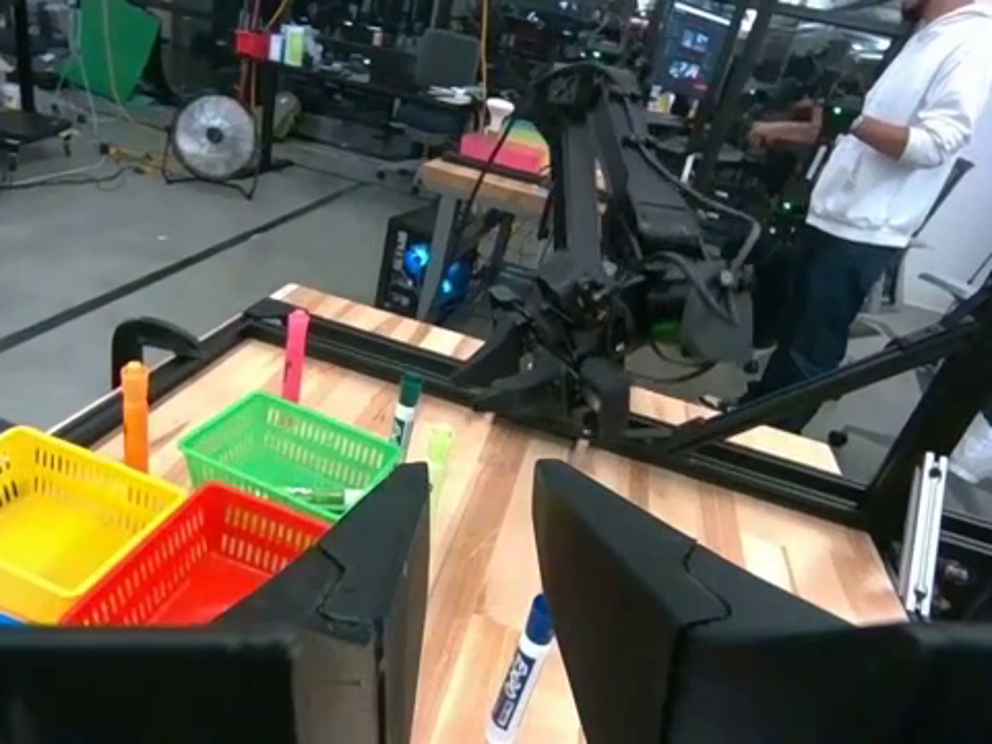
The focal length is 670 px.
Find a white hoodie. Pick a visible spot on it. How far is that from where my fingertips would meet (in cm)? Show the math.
Where the fingertips would meet: pixel (487, 495), depth ≈ 11.0 cm
White hoodie: pixel (873, 195), depth ≈ 179.1 cm
Forward = object depth - fingertip depth = 179.1 - 11.0 = 168.1 cm
Right of the fingertips ≈ 120.0 cm
Down from the fingertips ≈ -51.4 cm
Distance = √(forward² + right² + down²) = √(168.1² + 120.0² + (-51.4)²) = 212.8 cm
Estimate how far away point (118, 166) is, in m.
4.148
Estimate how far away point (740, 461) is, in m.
0.738
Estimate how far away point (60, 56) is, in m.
4.547
